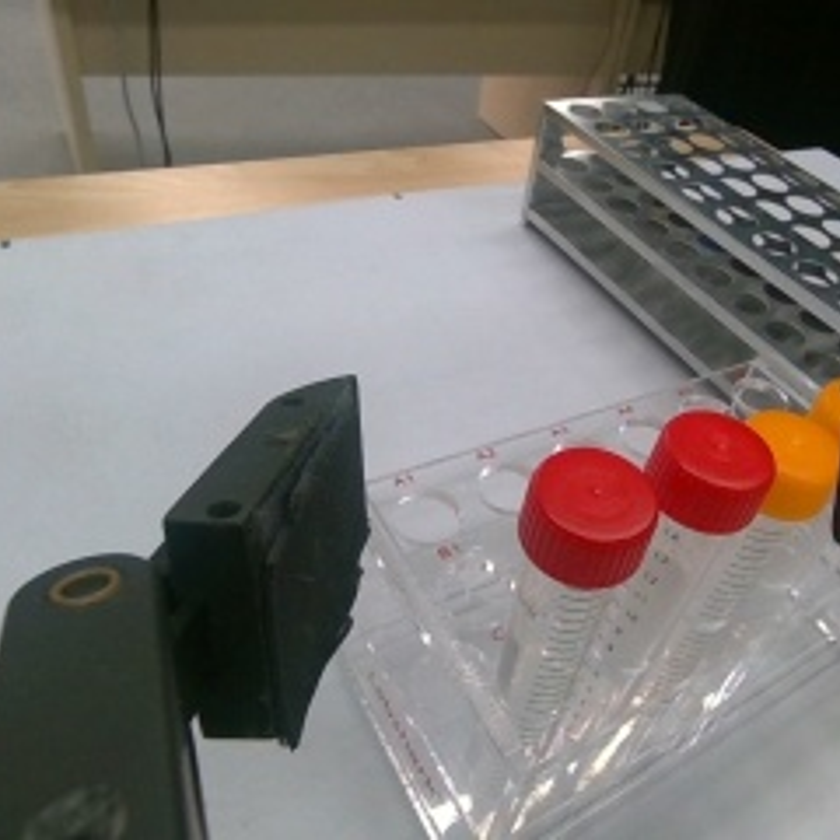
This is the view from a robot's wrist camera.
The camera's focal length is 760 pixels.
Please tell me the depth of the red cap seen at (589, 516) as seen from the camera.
11.5 centimetres
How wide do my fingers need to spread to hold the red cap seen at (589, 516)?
2.0 centimetres
